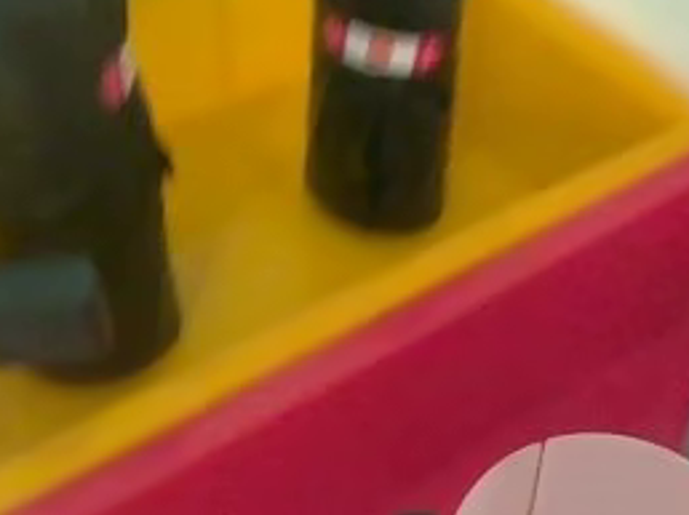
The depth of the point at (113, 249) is 11.0 inches.
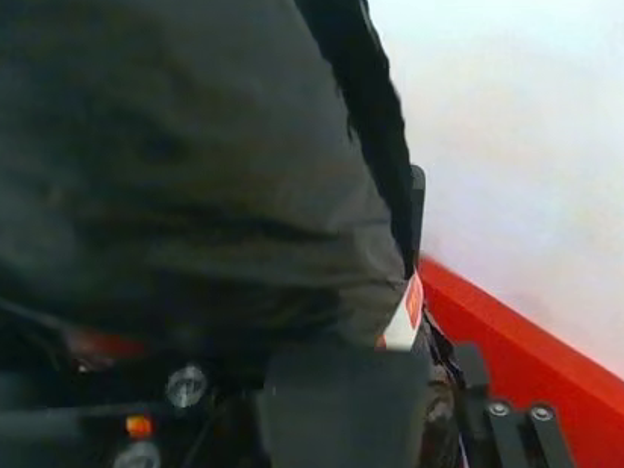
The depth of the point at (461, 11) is 8.8 inches.
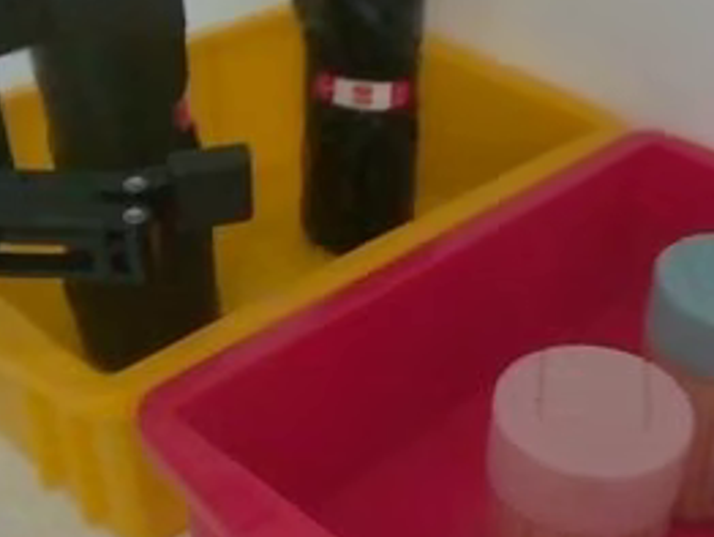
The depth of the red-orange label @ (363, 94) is 15.7 inches.
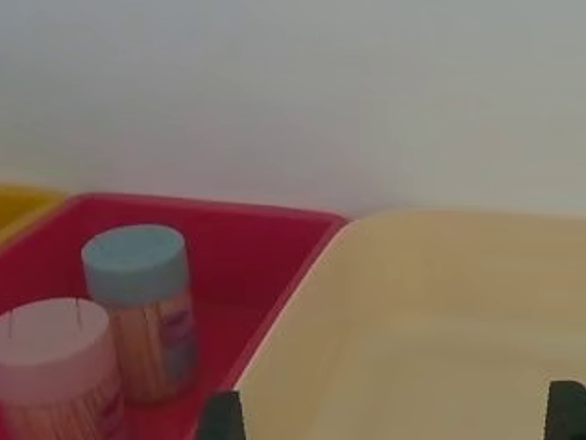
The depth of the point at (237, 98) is 16.7 inches.
